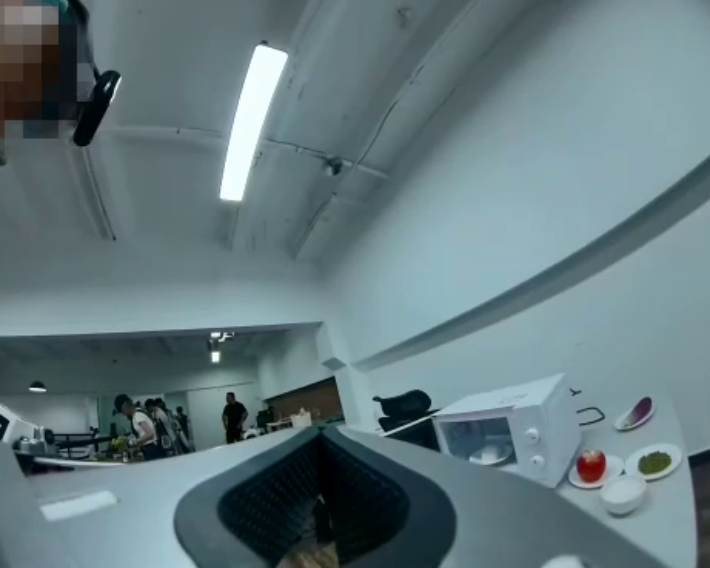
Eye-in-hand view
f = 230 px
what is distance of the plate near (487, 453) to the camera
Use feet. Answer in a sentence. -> The camera's distance to the plate near (487, 453) comes out to 2.0 feet.
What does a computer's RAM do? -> Temporarily holds data in use
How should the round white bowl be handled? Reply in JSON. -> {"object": "white bowl", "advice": "Grip it gently by the rim and keep it level."}
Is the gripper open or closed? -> I can't tell for sure
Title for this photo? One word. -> Workspace
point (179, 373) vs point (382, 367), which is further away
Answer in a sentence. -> Checking point (179, 373) against point (382, 367), the farther from the camera turns out to be point (179, 373).
